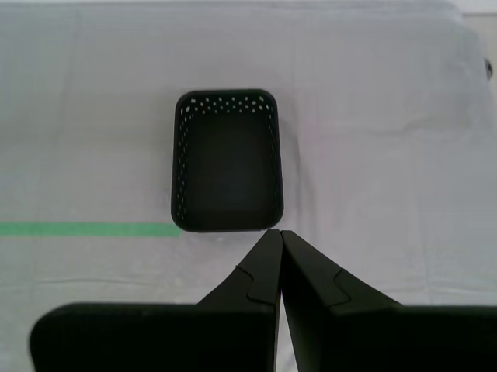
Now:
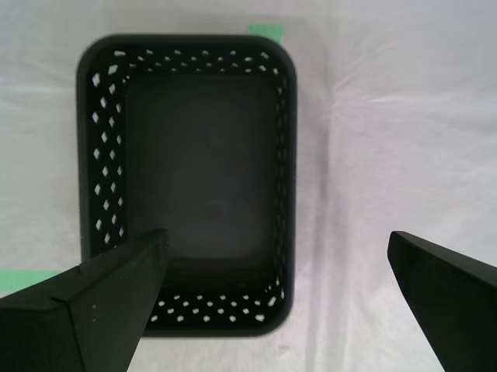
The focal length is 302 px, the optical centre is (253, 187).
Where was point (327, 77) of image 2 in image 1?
[294, 113]
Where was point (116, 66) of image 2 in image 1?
[189, 107]
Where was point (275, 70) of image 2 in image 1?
[267, 106]
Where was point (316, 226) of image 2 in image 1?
[296, 190]
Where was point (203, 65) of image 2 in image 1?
[231, 108]
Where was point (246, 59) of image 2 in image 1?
[252, 102]
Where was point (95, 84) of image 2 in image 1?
[181, 114]
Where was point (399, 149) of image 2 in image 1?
[338, 147]
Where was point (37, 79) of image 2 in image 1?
[144, 120]
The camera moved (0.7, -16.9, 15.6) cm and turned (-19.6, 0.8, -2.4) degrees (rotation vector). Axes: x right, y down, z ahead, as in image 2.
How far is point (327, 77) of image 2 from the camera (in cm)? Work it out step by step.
In image 1: (294, 113)
Lens distortion: small
With the camera's turn undone = (294, 113) rotated by (19.6, -0.8, 2.4) degrees = (302, -9)
Shift in y = -9 − 77 = -86 px
Pixels from centre = -9 − 187 = -196 px
Depth = (focal length × move down − pixels from centre × move ahead) ÷ shift = (302 × (-16.9) − (-196) × 15.6) ÷ (-86) = (-5103.8 − (-3057.6)) ÷ (-86) = -2046.2 ÷ (-86) = 23.8 cm
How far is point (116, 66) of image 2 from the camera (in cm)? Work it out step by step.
In image 1: (189, 107)
Lens distortion: small
With the camera's turn undone = (189, 107) rotated by (19.6, -0.8, 2.4) degrees = (179, -24)
Shift in y = -24 − 66 = -90 px
Pixels from centre = -24 − 187 = -211 px
Depth = (focal length × move down − pixels from centre × move ahead) ÷ shift = (302 × (-16.9) − (-211) × 15.6) ÷ (-90) = (-5103.8 − (-3291.6)) ÷ (-90) = -1812.2 ÷ (-90) = 20.1 cm
